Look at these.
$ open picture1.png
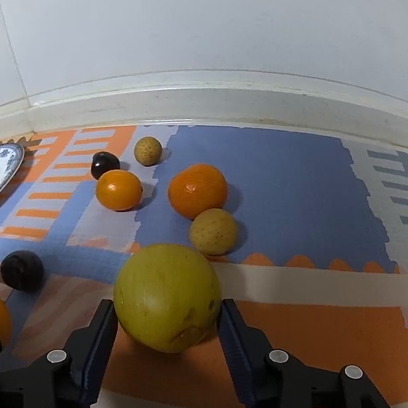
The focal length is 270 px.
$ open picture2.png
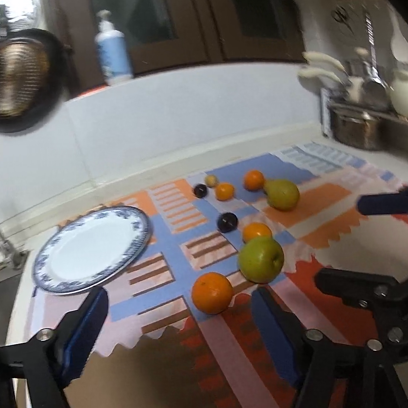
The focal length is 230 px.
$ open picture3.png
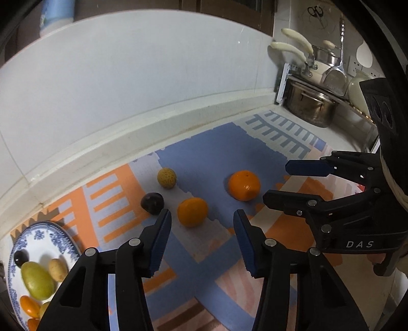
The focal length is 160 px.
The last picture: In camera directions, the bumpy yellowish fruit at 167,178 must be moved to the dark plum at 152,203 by 1.2 cm to the left, 2.7 cm down and 2.9 cm back.
